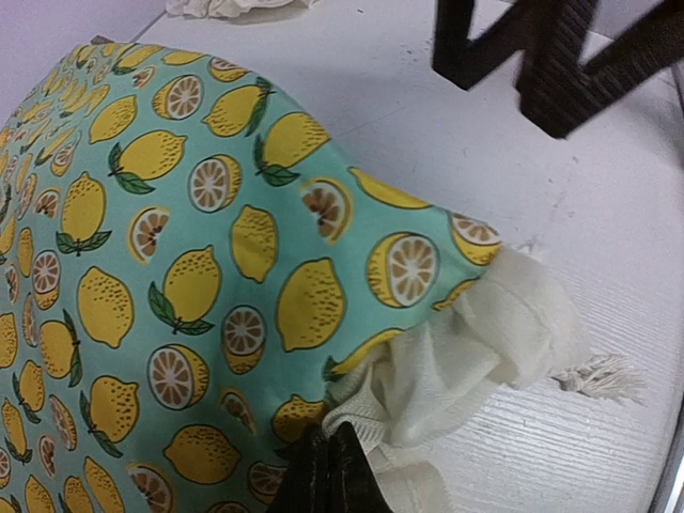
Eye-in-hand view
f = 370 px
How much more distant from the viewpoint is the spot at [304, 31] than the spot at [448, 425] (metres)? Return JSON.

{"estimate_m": 0.26}

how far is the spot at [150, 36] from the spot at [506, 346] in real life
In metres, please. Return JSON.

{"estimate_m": 0.56}

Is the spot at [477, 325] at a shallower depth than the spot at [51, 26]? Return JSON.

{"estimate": true}

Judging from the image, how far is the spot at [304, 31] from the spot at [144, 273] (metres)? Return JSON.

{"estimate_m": 0.35}

